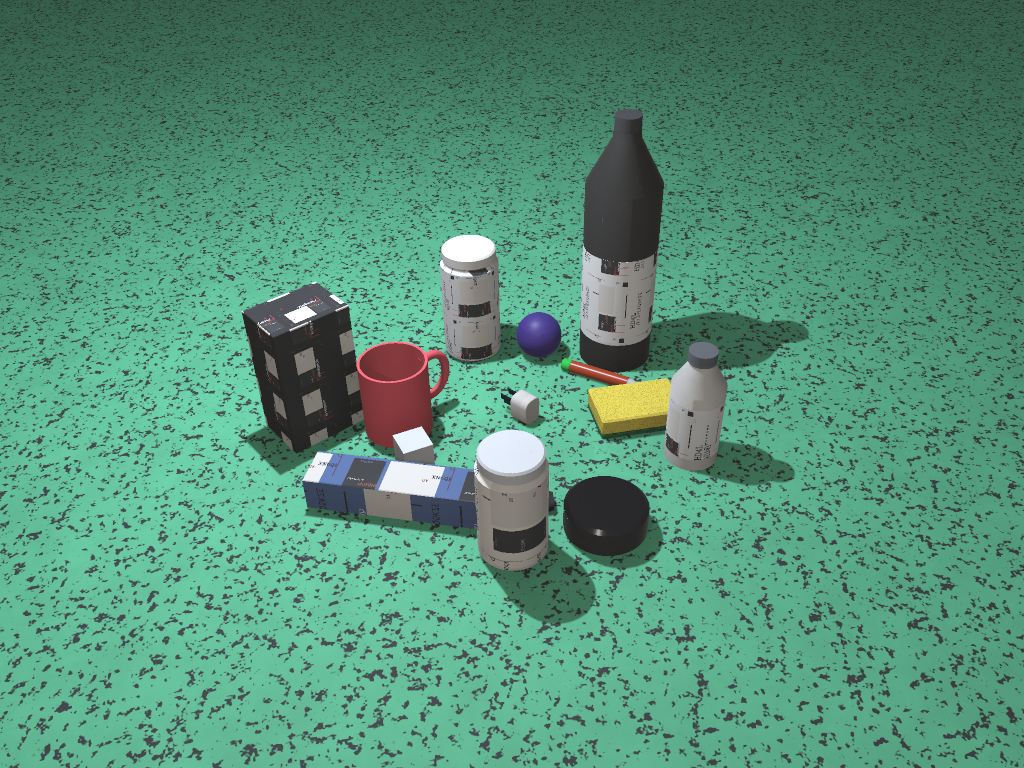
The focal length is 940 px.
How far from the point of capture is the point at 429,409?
3.468 ft

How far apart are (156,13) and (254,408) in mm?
1758

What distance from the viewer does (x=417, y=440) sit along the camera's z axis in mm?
1011

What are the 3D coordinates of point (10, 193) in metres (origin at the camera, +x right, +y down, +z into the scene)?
(-0.847, -0.322, 1.590)

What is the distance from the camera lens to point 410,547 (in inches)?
36.73

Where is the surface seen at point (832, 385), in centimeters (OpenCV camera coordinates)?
(38.6, 0.2, 113.3)

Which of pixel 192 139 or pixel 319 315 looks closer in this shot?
pixel 319 315

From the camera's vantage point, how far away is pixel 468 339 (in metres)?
1.16

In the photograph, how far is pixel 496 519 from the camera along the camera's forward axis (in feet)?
2.83

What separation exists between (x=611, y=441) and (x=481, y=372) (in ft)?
0.66

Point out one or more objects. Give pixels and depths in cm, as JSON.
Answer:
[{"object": "box", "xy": [391, 489], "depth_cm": 94.3}, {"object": "mug", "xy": [399, 397], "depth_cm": 101.1}]

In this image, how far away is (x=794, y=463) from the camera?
1023 millimetres

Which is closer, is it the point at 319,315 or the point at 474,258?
the point at 319,315

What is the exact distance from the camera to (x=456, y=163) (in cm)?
166.2

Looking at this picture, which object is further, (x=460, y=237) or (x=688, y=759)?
(x=460, y=237)

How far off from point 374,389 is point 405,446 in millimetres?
70

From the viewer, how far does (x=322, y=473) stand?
0.96 metres

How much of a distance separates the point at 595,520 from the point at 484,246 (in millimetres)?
378
